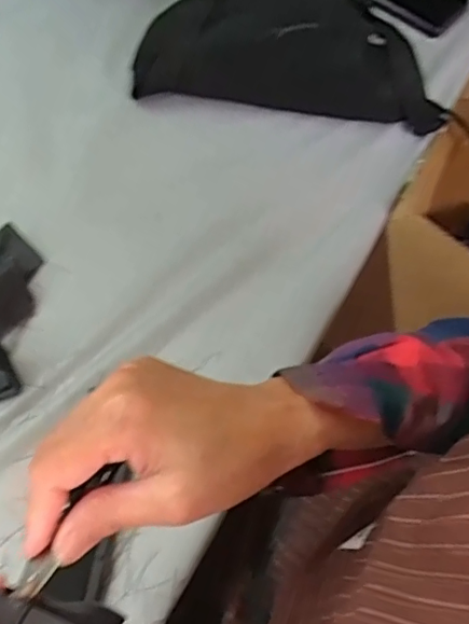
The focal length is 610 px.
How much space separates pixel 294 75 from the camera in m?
0.64

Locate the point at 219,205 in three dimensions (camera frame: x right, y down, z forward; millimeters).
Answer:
(-16, -100, 605)

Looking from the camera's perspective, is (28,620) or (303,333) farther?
(303,333)

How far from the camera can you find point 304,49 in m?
0.63

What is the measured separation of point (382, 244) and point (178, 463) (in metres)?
0.40

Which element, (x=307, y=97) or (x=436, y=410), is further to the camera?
(x=307, y=97)

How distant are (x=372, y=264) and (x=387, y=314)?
0.05 meters

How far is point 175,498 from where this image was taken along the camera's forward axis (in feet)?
0.80

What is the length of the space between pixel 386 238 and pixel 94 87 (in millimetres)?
326

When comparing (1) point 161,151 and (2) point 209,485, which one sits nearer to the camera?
(2) point 209,485

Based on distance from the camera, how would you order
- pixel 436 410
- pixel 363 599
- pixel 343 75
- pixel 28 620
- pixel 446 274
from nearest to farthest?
pixel 28 620 < pixel 363 599 < pixel 436 410 < pixel 446 274 < pixel 343 75

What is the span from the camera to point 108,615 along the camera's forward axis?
335 mm

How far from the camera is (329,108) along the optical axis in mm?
661

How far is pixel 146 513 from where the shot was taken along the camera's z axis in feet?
0.81

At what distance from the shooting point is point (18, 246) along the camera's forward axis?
541 mm

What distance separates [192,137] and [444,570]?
1.483 feet

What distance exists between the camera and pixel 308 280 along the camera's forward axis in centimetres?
63.9

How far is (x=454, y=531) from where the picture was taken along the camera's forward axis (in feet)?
0.84

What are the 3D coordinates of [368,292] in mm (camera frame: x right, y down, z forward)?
(124, -16, 602)

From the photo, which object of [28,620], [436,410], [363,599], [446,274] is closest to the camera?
[28,620]

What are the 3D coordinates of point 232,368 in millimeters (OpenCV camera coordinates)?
(-3, 51, 549)

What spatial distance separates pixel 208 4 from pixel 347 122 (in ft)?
0.59

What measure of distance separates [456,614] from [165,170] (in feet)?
1.51
